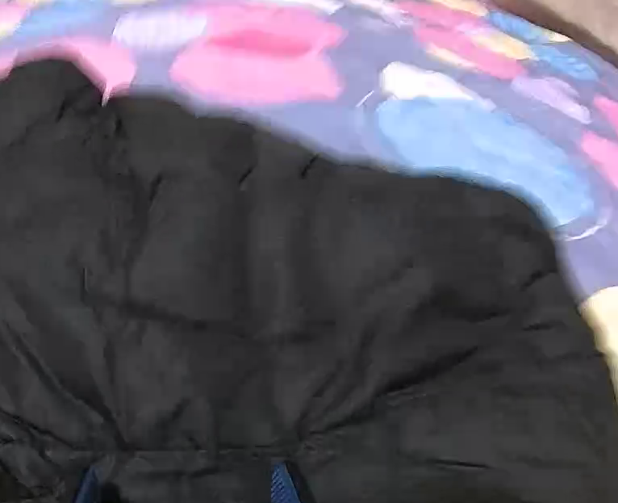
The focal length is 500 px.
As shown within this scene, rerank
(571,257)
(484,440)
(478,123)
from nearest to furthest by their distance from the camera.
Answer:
1. (484,440)
2. (571,257)
3. (478,123)

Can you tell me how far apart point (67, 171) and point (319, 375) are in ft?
0.44

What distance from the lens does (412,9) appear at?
59.0 centimetres

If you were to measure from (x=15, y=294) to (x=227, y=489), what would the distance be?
3.65 inches

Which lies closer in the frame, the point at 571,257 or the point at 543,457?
the point at 543,457

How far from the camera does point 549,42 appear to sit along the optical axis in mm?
606

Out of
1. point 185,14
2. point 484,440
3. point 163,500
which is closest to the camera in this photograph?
point 163,500

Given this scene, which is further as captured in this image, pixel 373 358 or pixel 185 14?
pixel 185 14

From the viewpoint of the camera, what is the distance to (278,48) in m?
0.38

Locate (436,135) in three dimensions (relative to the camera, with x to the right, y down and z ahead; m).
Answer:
(0.082, -0.074, 0.302)

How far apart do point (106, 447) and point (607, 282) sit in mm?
239

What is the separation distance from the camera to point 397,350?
13.3 centimetres

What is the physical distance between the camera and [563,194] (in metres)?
0.28

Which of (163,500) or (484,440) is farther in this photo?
(484,440)

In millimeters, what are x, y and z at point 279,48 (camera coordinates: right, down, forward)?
(-15, -164, 377)

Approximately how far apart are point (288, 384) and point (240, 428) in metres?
0.02

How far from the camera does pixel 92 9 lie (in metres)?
0.45

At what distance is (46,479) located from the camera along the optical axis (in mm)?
101

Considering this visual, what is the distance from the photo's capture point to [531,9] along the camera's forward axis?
0.69m

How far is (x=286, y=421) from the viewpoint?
0.12 m

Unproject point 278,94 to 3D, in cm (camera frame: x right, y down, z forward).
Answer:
(-1.5, -10.2, 31.2)

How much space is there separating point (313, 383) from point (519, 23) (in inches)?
29.66

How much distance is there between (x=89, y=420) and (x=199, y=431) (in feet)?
0.10
